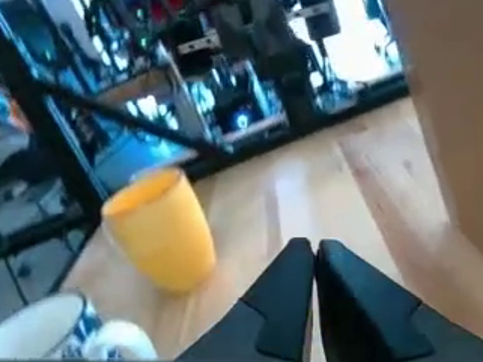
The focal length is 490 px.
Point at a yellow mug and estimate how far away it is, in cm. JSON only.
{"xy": [152, 214], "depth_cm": 44.0}
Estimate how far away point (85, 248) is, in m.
0.76
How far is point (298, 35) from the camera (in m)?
0.54
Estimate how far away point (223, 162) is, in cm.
79.0
